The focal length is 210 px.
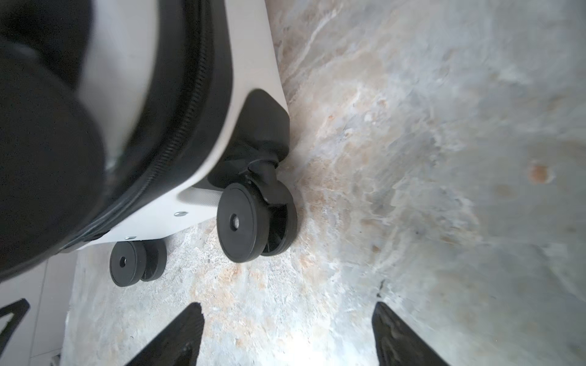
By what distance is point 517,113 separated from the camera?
110 millimetres

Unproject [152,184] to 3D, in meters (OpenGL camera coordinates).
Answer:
(-0.061, 0.005, -0.097)

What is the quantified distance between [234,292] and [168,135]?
16.5cm

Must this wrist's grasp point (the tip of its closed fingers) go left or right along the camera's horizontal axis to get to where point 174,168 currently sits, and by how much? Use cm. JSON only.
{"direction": "left", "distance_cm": 5.0}

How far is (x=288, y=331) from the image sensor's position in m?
0.17

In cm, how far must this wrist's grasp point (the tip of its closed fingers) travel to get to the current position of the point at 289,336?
9.3

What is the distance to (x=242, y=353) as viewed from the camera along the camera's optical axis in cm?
19.4

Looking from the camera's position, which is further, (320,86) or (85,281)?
(85,281)

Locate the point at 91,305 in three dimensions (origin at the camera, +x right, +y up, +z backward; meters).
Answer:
(-0.405, -0.214, -0.435)

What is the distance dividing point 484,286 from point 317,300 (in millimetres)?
99

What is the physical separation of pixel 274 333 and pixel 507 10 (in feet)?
0.84

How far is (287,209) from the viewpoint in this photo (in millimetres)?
160

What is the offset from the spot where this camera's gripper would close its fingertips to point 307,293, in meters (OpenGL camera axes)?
(0.021, -0.022, -0.070)

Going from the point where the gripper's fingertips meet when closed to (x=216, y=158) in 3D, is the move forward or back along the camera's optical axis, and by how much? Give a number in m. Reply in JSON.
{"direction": "forward", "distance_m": 0.019}

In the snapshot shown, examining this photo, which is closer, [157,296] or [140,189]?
[140,189]

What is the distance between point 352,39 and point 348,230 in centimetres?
14.5

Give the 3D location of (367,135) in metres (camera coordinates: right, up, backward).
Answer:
(0.063, 0.042, -0.153)

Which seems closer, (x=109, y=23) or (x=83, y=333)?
(x=109, y=23)

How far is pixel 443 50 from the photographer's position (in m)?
0.13

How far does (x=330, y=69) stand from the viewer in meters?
0.18

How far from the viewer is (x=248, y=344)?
191 millimetres

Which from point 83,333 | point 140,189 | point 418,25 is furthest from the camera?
point 83,333

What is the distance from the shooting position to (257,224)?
0.458ft

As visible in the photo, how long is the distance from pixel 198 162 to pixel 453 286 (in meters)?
0.15

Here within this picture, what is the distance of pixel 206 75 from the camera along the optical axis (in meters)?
0.09

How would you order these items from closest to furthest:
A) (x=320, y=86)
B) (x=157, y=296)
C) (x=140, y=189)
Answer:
(x=140, y=189) → (x=320, y=86) → (x=157, y=296)

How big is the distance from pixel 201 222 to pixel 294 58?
0.20m
